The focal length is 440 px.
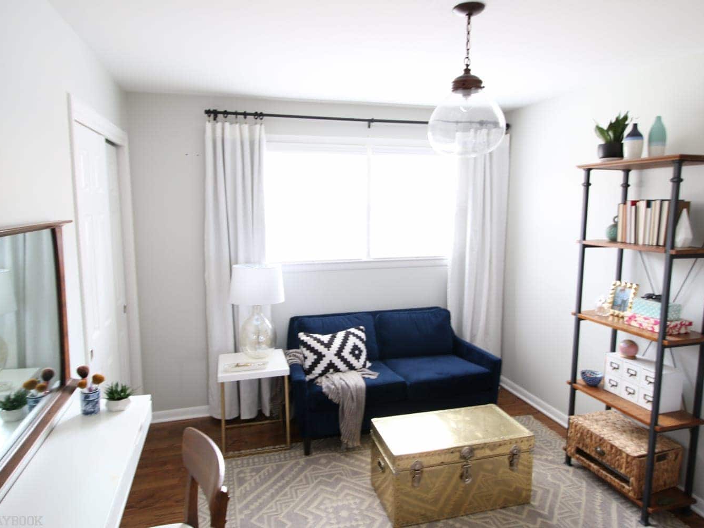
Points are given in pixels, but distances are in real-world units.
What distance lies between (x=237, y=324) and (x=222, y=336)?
14 centimetres

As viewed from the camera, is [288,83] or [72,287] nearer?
[72,287]

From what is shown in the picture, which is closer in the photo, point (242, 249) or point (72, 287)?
point (72, 287)

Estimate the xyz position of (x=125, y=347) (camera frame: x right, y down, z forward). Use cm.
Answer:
(-164, 60, 316)

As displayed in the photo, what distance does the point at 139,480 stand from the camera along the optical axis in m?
2.69

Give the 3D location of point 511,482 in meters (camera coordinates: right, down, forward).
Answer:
(0.90, 1.23, 2.47)

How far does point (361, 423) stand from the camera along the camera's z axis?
3.06m

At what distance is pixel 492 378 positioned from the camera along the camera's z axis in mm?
3343

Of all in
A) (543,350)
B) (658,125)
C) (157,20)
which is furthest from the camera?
(543,350)

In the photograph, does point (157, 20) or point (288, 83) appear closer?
point (157, 20)

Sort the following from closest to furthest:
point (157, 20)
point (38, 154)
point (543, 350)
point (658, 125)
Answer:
point (38, 154) → point (157, 20) → point (658, 125) → point (543, 350)

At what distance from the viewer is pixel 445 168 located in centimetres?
398

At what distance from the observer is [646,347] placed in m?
2.81

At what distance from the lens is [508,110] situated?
3922 mm

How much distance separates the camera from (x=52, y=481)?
4.38 ft

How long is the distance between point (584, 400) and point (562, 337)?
478 mm

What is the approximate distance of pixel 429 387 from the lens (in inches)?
126

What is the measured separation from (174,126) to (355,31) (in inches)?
69.6

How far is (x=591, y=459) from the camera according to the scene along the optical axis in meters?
2.74

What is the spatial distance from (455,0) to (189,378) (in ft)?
10.3

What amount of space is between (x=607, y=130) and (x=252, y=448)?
122 inches

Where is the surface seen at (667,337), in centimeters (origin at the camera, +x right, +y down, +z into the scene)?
(165, 38, 230)

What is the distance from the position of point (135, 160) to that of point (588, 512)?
12.1ft
